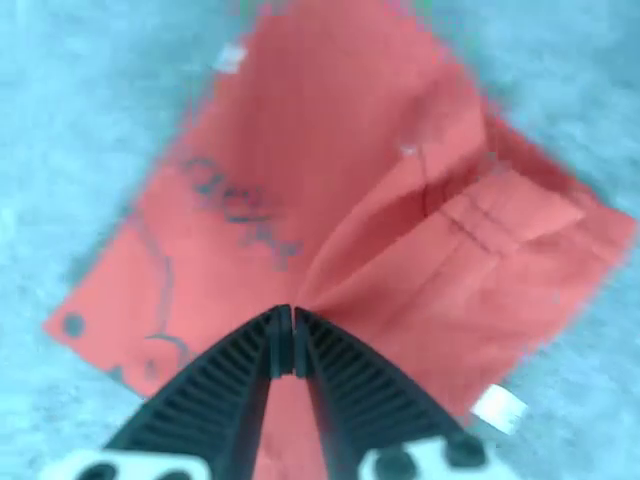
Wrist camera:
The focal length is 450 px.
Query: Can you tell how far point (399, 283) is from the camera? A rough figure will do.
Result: ~15 centimeters
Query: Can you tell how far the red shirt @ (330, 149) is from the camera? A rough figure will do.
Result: ~15 centimeters
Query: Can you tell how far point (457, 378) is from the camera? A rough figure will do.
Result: ~16 centimeters
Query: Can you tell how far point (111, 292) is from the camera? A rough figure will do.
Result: ~17 centimeters
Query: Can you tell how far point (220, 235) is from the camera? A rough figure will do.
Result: ~16 centimeters
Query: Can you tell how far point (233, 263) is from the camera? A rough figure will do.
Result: ~16 centimeters
